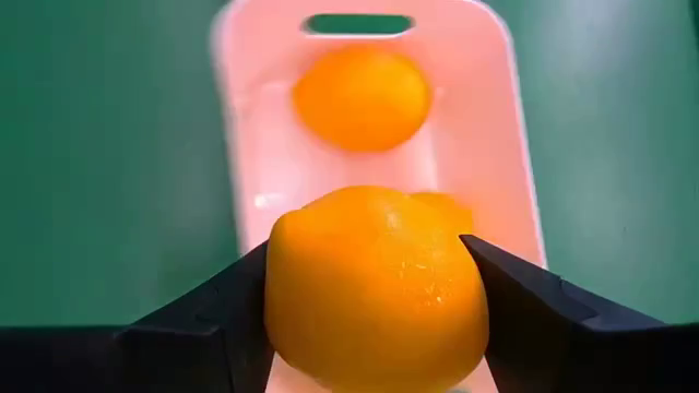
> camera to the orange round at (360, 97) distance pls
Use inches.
It's 7.4 in away.
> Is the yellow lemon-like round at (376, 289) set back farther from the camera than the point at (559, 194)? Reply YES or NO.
NO
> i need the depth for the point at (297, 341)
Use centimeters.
The camera is 7.5 cm from the point at (297, 341).
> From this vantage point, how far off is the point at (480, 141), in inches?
About 7.7 in from the camera.
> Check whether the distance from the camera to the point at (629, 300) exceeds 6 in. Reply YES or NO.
YES
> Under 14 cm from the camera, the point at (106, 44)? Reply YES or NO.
NO
